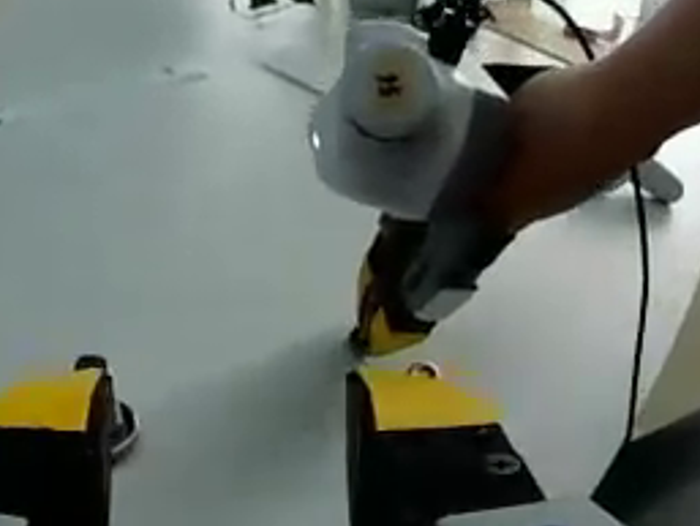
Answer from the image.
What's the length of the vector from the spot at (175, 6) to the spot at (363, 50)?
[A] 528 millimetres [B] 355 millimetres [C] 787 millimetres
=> [C]
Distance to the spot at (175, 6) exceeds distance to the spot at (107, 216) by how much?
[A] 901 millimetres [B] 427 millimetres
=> [B]
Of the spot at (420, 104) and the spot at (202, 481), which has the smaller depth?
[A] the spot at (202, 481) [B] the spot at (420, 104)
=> [B]
